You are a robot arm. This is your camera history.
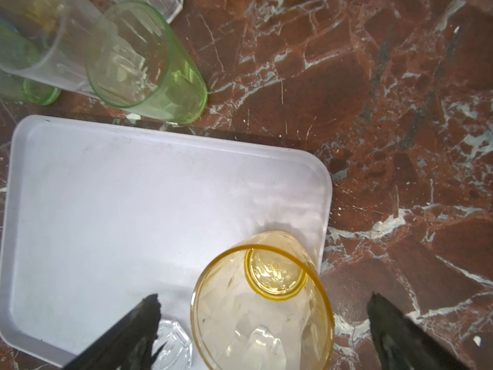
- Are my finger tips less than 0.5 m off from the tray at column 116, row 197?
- yep
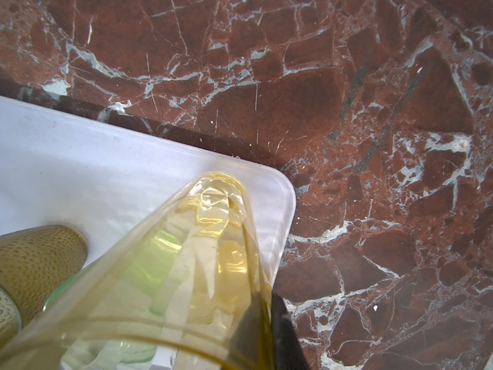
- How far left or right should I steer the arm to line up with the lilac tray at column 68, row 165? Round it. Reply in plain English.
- 0.18 m to the left, approximately.
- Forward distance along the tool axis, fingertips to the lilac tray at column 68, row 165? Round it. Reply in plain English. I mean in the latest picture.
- Approx. 0.11 m.
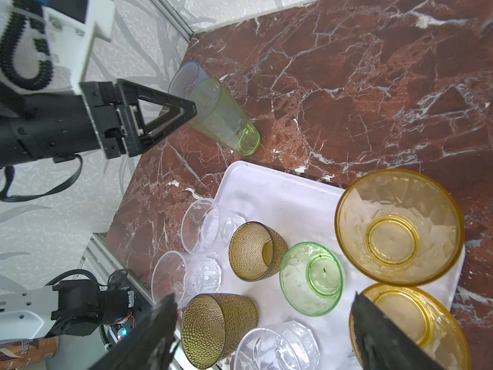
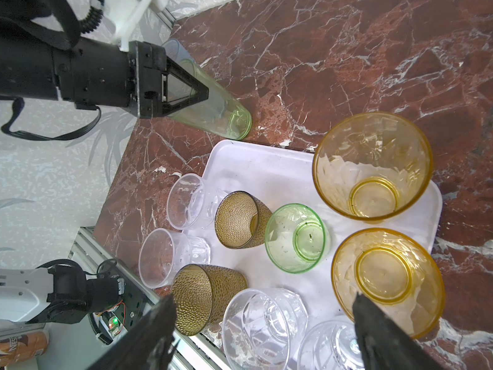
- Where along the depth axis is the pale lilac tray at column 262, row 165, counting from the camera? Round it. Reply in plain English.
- The camera is 0.38 m from the pale lilac tray at column 262, row 165.
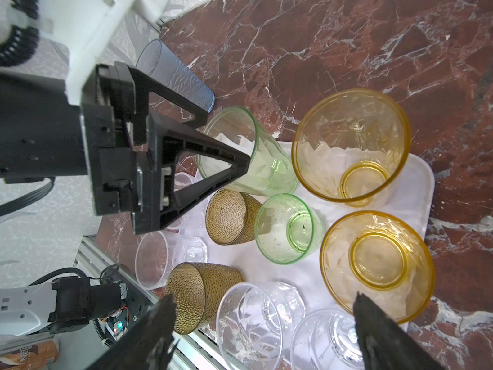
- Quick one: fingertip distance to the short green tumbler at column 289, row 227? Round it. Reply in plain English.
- About 0.22 m.
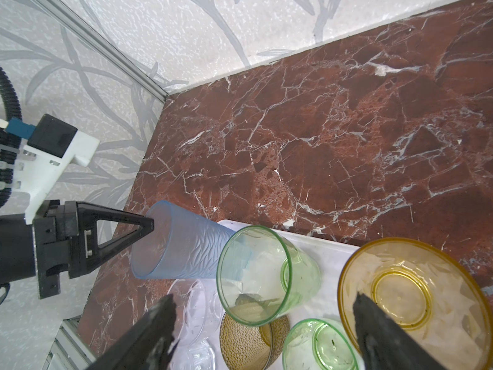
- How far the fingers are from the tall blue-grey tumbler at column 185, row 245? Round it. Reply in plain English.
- About 0.17 m.
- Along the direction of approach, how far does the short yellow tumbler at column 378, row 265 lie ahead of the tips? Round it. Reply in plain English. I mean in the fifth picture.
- 0.12 m along the approach axis.
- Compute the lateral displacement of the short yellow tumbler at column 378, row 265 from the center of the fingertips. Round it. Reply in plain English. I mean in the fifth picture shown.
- Roughly 0.13 m to the right.
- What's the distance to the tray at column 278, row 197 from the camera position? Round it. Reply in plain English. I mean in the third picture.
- About 0.38 m.
